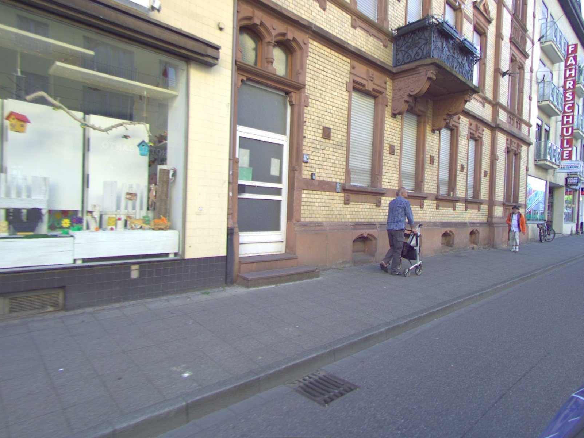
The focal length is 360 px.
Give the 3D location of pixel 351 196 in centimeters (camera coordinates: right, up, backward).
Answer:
(132, 48, -805)

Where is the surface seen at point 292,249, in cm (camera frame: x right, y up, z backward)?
(0, -57, -693)

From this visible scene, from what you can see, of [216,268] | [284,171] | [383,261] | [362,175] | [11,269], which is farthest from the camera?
[362,175]

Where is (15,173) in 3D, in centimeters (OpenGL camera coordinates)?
(-322, 51, -423)

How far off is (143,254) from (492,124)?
13.5 metres

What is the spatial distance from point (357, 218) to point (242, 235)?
301 cm

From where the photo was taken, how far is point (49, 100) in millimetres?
4330

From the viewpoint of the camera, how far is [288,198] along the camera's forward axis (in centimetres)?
696

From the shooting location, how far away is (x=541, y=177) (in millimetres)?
19342

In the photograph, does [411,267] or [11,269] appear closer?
[11,269]

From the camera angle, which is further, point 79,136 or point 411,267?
point 411,267

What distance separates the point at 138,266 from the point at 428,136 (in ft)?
28.4

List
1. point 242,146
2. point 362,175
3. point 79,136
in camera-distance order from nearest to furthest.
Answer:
point 79,136, point 242,146, point 362,175

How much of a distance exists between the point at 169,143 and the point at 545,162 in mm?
20198

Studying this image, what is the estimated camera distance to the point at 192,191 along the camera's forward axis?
521 centimetres

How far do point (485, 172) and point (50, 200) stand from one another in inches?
541

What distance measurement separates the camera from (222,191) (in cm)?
554

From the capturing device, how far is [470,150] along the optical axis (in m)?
13.0

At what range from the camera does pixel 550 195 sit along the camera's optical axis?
67.1 ft

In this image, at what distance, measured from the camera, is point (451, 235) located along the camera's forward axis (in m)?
11.8

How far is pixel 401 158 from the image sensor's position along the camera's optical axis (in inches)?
368

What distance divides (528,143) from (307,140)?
47.5 ft

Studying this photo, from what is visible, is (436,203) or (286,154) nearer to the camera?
(286,154)
